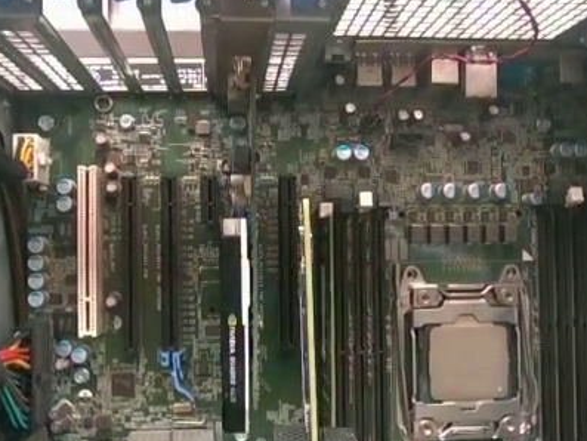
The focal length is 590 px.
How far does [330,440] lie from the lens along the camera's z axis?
15.0cm

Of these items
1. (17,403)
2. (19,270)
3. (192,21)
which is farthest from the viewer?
(19,270)

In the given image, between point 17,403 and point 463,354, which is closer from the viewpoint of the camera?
point 17,403

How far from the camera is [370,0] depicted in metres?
0.242

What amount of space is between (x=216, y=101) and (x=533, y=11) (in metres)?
0.157

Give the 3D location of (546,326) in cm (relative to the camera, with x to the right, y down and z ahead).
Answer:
(13.9, 5.8, 32.3)

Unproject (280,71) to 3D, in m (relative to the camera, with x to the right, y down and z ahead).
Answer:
(-0.006, -0.068, 0.271)

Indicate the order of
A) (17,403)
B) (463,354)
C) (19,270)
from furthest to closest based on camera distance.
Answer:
1. (463,354)
2. (19,270)
3. (17,403)

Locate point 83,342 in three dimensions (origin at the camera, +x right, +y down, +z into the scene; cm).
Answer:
(-10.9, 6.3, 29.8)

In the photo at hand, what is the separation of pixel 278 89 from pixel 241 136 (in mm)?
33

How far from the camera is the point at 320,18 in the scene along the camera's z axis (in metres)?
0.210

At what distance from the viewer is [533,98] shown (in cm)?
33.2

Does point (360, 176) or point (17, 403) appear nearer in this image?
point (17, 403)

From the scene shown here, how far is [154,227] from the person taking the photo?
306 mm

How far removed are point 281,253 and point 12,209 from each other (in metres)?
0.137

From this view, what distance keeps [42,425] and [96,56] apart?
0.565ft

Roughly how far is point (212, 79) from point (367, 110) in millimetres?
89

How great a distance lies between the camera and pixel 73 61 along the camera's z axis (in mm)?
248

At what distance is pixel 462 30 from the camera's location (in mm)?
279

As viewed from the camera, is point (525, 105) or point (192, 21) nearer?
point (192, 21)

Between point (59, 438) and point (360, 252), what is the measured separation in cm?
18.4

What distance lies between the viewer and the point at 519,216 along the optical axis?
32.8 cm

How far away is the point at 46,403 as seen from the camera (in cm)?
28.5
